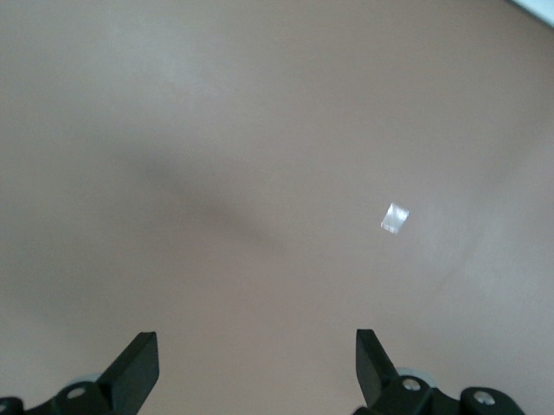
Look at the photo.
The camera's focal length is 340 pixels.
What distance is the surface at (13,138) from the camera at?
roughly 45.2 cm
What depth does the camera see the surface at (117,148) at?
roughly 43.9 cm
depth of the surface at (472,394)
roughly 9.7 cm
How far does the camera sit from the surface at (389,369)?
roughly 11.5 cm
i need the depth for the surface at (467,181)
roughly 39.9 cm
